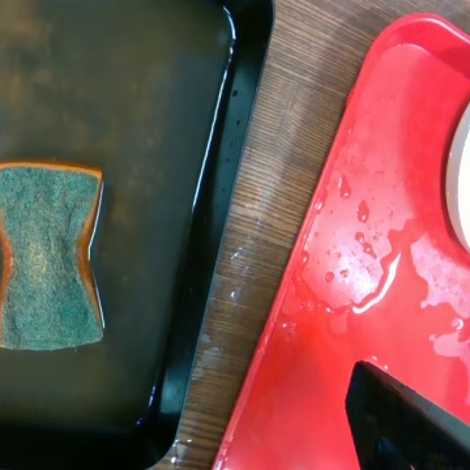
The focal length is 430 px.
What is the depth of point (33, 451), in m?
0.225
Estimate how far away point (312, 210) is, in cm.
27.7
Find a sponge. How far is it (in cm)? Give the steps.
Pixel: (47, 255)
Edges: (45, 162), (47, 350)
Span in the image = √((47 - 45)² + (350 - 162)²) = 188 px
Physical span ≈ 9.1 cm
Depth = focal length · physical span / span in the image = 430 · 9.1 / 188 = 20.8 cm
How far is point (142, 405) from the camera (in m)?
0.256
